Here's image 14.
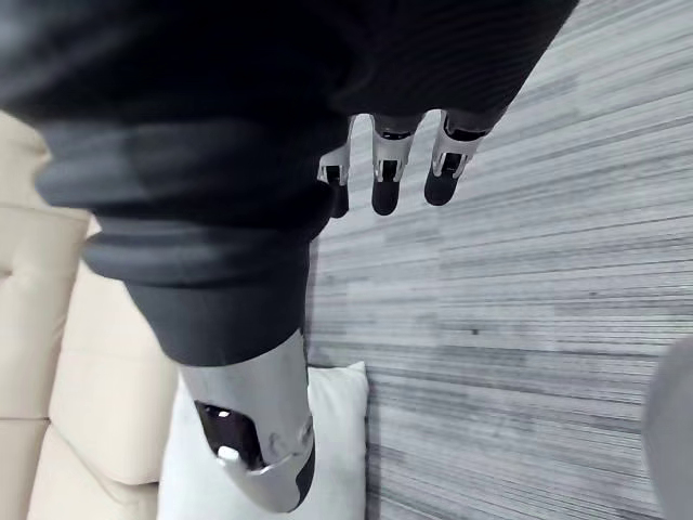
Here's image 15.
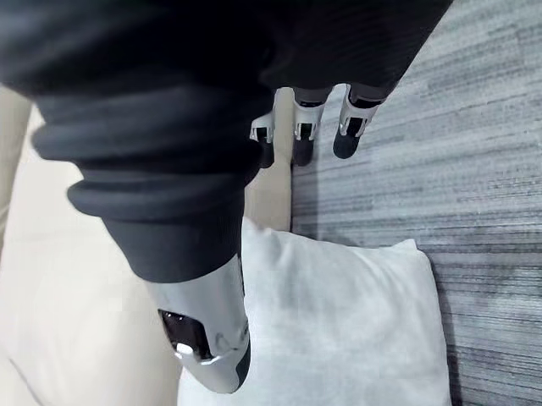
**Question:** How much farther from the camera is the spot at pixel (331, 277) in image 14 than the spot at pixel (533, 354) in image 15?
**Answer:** 512 mm

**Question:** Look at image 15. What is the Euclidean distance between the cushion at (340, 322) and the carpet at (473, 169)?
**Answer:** ~331 mm

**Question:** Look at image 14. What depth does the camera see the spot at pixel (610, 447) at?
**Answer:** ~430 mm

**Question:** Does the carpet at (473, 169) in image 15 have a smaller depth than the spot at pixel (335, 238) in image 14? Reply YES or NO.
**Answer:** YES

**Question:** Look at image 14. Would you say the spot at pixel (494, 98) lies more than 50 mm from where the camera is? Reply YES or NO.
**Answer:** YES

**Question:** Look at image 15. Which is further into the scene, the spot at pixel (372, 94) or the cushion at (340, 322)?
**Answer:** the cushion at (340, 322)

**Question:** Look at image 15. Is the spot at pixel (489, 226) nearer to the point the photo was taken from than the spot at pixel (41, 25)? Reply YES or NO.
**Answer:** NO

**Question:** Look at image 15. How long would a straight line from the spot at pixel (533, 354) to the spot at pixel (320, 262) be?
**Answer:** ~305 mm

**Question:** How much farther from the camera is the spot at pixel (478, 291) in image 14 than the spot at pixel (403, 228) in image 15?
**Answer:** 148 mm

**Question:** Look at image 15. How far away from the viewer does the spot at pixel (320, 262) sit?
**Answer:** ~322 mm

